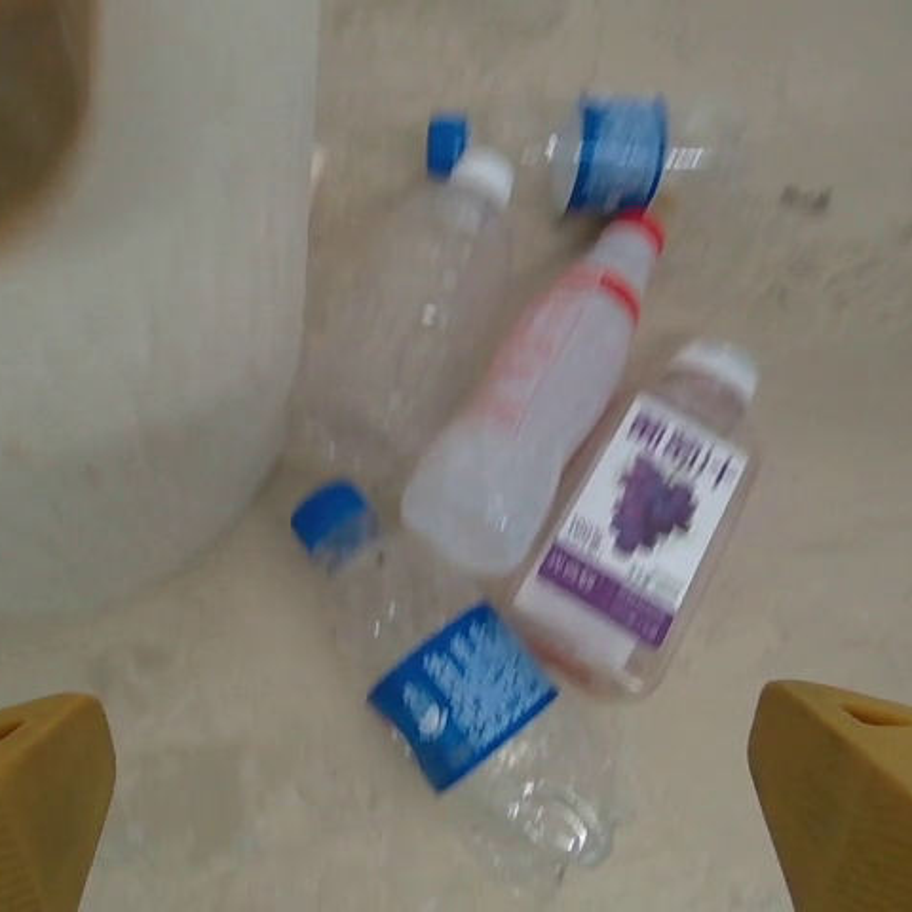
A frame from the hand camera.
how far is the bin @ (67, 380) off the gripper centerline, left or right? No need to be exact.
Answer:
7 centimeters to the left.
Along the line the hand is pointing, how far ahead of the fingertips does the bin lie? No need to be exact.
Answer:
7 centimeters.
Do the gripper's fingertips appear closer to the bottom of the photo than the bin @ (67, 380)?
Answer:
Yes.
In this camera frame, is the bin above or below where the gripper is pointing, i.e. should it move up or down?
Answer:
Up.
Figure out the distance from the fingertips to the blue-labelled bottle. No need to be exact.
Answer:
15 centimeters.
